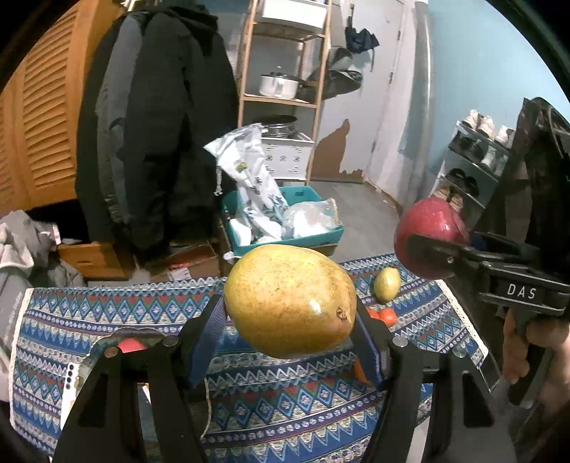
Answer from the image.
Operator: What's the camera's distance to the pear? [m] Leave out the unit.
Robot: 0.080
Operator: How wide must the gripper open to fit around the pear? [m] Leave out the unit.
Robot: 0.057
